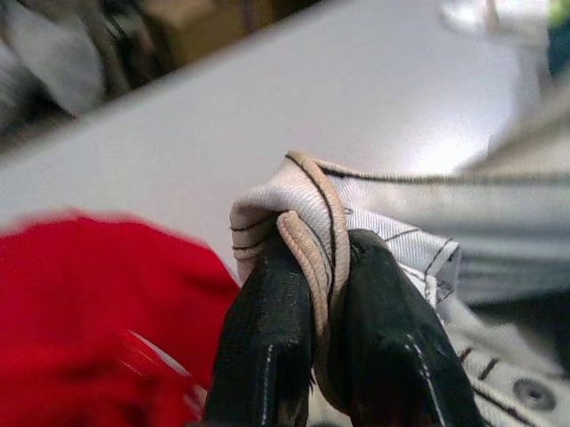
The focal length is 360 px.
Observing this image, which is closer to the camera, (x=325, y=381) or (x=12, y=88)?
(x=325, y=381)

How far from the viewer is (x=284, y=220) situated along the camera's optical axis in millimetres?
75

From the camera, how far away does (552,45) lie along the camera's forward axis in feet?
1.269

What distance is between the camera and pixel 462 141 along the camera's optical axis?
0.298 metres

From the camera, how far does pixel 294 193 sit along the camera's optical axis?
0.256 ft

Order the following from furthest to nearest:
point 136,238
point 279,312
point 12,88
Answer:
1. point 12,88
2. point 136,238
3. point 279,312

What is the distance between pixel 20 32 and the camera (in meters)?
0.951

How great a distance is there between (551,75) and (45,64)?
1.036 metres

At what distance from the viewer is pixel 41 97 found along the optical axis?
870 mm

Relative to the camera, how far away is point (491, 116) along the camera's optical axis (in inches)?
12.60

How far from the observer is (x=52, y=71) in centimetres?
87.6

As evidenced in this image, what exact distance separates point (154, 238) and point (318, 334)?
0.678 ft

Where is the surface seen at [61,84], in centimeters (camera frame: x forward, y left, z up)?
(87.5, 55.2, 32.0)

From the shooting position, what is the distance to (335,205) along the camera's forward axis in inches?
2.97

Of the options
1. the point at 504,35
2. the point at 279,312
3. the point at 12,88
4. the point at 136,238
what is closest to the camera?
the point at 279,312

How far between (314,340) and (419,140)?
27.2 centimetres

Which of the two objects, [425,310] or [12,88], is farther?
[12,88]

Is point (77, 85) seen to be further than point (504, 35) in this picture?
Yes

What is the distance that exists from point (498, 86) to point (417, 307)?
14.81 inches

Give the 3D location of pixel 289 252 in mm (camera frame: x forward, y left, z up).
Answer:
(72, -1, -8)

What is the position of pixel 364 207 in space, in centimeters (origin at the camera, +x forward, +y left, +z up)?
(10.4, -2.3, 0.2)
